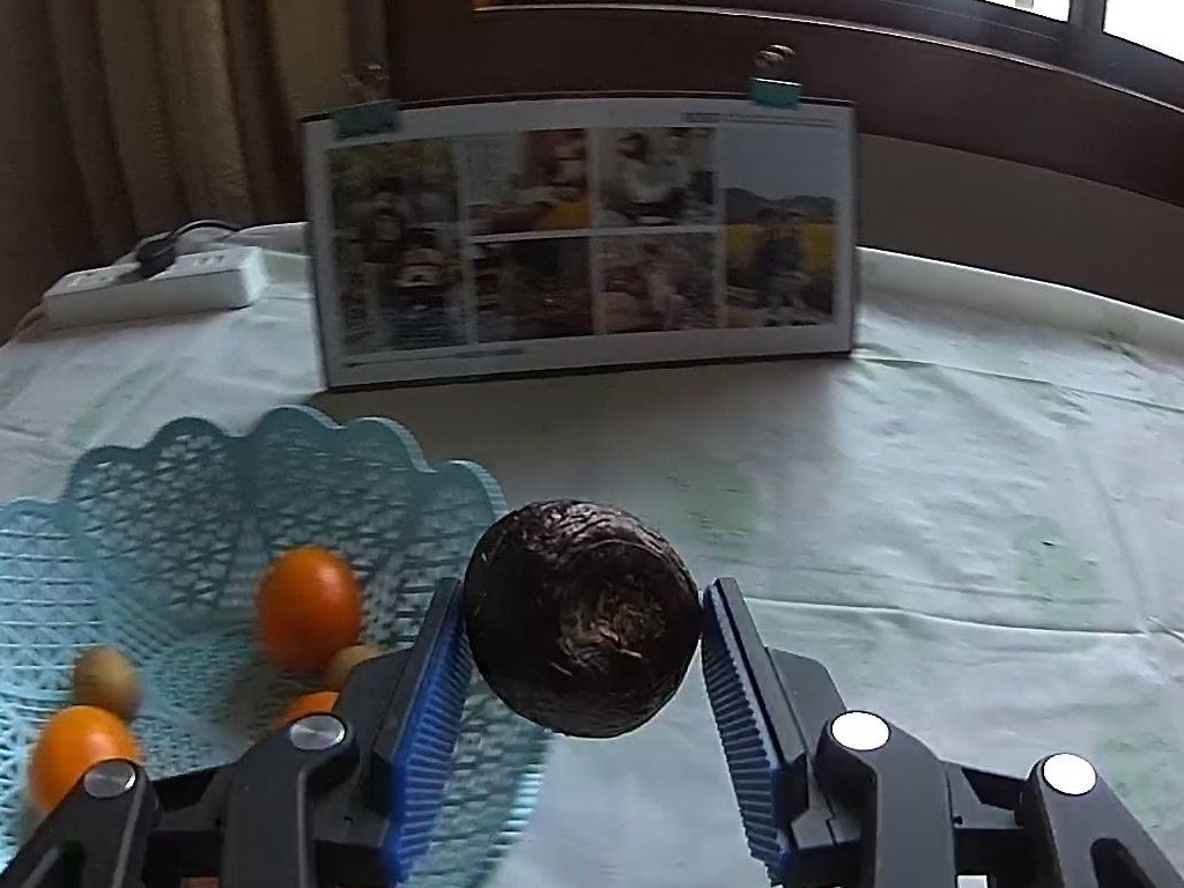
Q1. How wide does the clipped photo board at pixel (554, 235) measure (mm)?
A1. 139 mm

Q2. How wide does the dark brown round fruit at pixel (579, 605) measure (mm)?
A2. 39 mm

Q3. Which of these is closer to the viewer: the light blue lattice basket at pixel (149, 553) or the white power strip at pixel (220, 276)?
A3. The light blue lattice basket

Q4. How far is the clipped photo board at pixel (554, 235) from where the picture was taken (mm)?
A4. 349 mm

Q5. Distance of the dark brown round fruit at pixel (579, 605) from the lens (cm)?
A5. 10.6 cm

